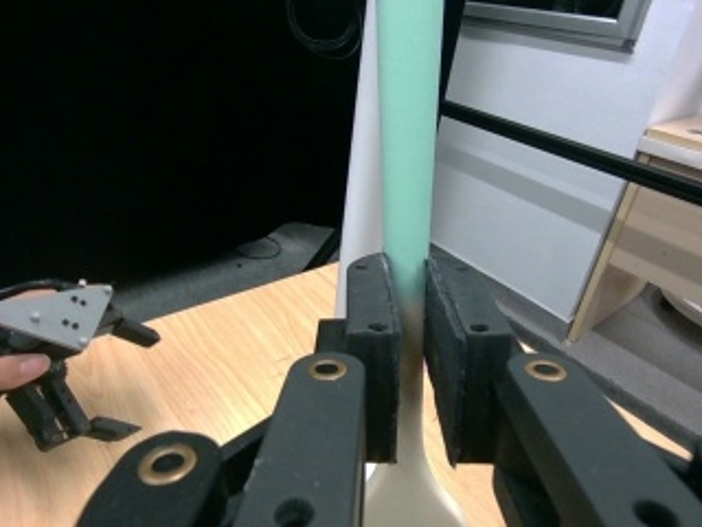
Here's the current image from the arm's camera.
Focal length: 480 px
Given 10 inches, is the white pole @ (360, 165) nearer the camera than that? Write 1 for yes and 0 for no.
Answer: 1
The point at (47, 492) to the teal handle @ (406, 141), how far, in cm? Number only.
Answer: 47
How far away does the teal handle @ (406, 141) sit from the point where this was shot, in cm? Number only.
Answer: 9
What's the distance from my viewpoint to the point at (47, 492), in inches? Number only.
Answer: 16
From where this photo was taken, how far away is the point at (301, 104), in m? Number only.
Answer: 1.67
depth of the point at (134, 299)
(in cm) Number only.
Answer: 157
